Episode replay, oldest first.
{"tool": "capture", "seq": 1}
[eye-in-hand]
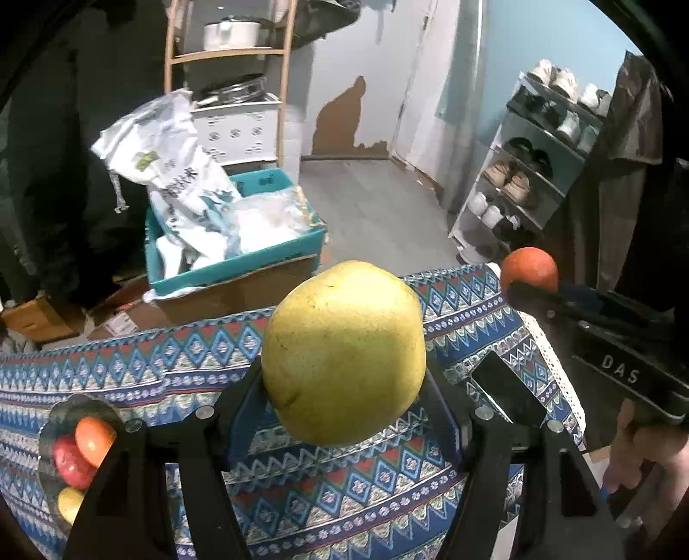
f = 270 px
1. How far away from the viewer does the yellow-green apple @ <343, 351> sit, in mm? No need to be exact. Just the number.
85
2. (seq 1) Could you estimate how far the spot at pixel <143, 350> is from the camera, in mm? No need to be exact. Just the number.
273
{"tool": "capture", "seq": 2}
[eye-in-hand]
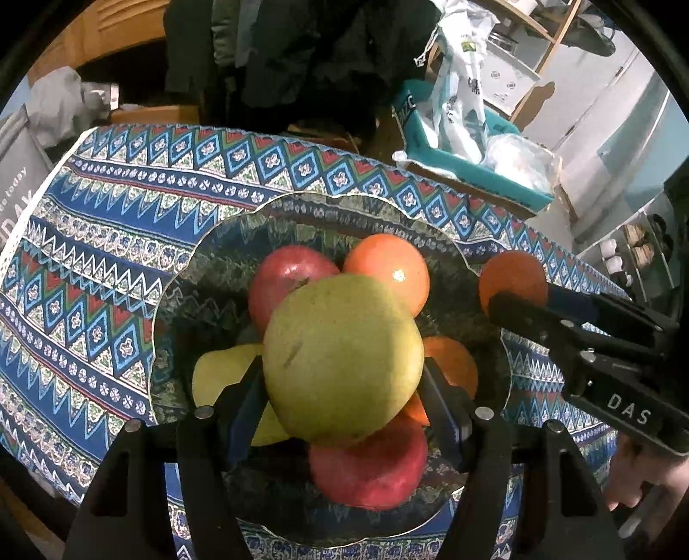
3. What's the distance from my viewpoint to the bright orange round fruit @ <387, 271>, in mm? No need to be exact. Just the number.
167
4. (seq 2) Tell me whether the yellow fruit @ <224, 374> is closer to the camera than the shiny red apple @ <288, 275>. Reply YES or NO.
YES
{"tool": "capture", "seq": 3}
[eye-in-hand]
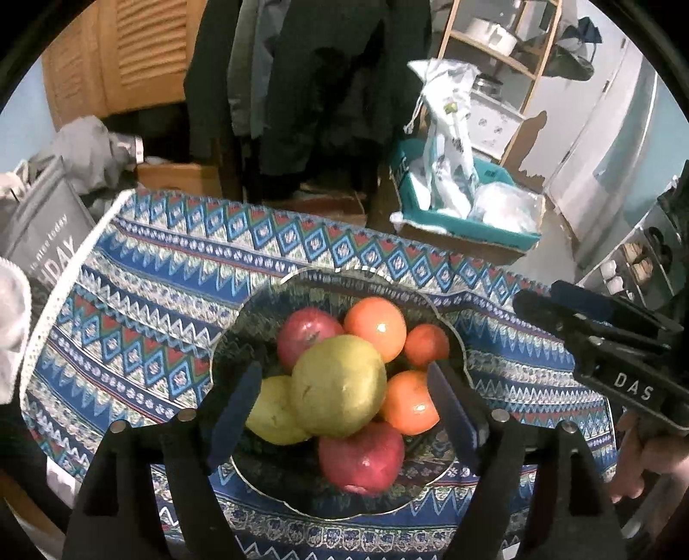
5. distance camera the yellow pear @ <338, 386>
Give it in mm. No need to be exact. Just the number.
158
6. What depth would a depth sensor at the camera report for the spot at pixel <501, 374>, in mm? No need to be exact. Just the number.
270
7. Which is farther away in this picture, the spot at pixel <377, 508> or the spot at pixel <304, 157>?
spot at pixel <304, 157>
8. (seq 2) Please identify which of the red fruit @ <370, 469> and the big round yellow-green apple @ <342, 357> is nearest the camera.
big round yellow-green apple
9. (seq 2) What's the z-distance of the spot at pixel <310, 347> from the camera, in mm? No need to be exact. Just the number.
85
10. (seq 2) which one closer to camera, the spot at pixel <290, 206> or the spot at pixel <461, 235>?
spot at pixel <290, 206>
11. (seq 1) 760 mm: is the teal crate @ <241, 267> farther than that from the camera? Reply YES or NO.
NO
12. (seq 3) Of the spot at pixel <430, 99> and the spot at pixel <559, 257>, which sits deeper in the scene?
spot at pixel <559, 257>
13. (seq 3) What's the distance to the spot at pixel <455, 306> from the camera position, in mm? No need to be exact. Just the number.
313
